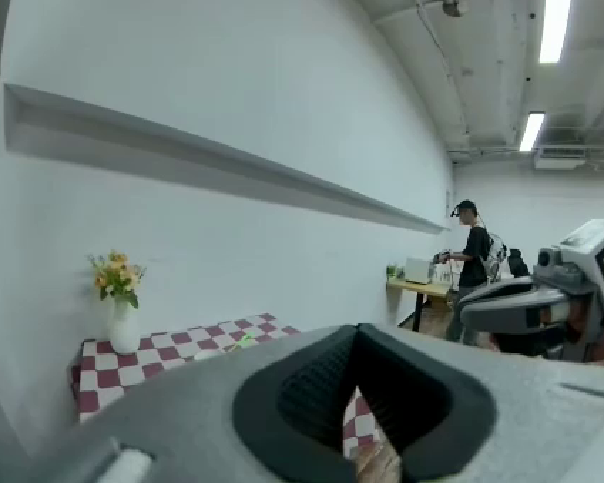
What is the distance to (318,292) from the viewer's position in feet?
4.522

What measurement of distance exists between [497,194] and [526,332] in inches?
194.55

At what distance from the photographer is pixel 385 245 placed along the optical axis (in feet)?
6.451

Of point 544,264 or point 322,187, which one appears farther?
point 322,187

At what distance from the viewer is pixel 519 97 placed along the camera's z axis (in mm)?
1579

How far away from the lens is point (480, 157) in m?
3.306

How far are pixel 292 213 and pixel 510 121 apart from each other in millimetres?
3828

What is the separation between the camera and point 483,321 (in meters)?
0.145

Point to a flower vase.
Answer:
(118, 307)

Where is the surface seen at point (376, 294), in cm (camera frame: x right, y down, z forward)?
(69.1, 51.4, 193.2)

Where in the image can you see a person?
[472,250]

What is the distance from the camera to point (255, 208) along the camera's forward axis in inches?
40.79

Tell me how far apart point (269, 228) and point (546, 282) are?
1.058 meters

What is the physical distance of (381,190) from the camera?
1.522 meters

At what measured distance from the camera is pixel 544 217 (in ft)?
8.164

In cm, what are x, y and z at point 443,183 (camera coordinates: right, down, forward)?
(239.7, -100.5, 306.3)

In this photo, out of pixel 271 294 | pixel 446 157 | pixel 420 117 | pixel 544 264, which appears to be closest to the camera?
pixel 544 264

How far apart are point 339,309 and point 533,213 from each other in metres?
4.451

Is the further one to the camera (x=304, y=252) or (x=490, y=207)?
(x=490, y=207)
